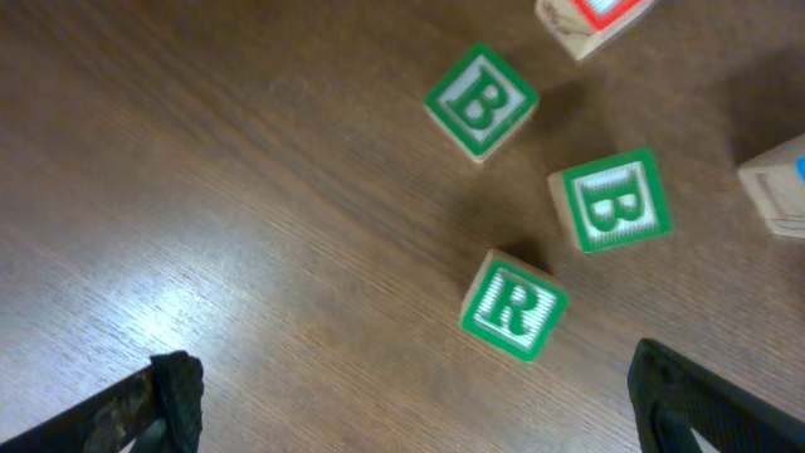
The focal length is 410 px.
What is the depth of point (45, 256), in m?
0.23
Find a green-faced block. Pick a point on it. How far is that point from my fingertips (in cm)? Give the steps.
Where the fingertips would meet: pixel (398, 371), depth ≈ 9.5 cm
Green-faced block: pixel (608, 193), depth ≈ 13.9 cm
Forward = object depth - fingertip depth = 13.9 - 9.5 = 4.4 cm
Right of the fingertips ≈ 7.1 cm
Down from the fingertips ≈ -4.5 cm
Straight-line distance = sqrt(forward^2 + right^2 + down^2) = sqrt(4.4^2 + 7.1^2 + (-4.5)^2) = 9.5 cm
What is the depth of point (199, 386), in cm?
9.1
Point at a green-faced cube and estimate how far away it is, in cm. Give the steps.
Location: (482, 102)
Edges: (449, 134), (512, 71)
Size in the image = sqrt((512 - 449)^2 + (134 - 71)^2) = 89 px
True size ≈ 3.1 cm
Depth = focal length * true size / size in the image = 410 * 3.1 / 89 = 14.3 cm
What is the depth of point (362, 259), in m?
0.19
